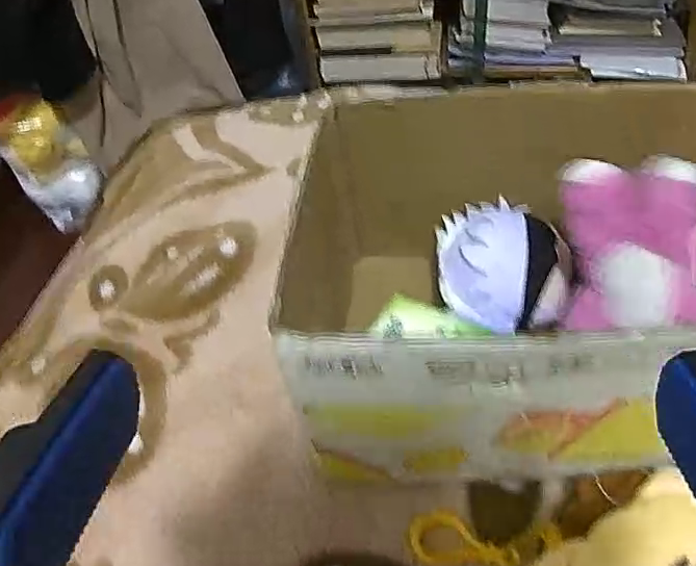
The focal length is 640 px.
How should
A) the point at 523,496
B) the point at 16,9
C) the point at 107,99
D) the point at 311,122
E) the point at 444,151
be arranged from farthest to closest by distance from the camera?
the point at 107,99 → the point at 16,9 → the point at 311,122 → the point at 444,151 → the point at 523,496

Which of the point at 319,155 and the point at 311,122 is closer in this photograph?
the point at 319,155

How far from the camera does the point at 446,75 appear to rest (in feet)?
3.447

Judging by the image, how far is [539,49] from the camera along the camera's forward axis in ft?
3.247

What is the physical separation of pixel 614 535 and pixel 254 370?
202 mm

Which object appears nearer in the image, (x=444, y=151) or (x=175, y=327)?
(x=444, y=151)

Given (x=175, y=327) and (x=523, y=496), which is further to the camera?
(x=175, y=327)

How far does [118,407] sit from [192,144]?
17.25 inches

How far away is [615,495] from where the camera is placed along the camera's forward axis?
236mm

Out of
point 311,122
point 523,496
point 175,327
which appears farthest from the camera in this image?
point 311,122

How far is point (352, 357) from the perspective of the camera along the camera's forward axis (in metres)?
0.202

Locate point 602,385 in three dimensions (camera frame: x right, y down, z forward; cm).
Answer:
(8.6, 3.7, 20.5)

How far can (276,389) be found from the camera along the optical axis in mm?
334

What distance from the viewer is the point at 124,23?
926mm

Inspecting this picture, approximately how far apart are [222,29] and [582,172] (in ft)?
2.996

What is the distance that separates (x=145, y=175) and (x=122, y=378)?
0.422 m

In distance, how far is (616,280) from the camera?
0.772 feet

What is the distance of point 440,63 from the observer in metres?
1.028

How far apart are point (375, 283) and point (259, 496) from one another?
133mm

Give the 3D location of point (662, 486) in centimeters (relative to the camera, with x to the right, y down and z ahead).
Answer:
(12.4, 8.7, 22.9)

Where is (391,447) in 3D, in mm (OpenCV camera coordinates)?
(16, 66, 249)

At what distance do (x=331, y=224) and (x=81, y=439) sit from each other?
219 millimetres

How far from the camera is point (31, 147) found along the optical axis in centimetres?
96.3
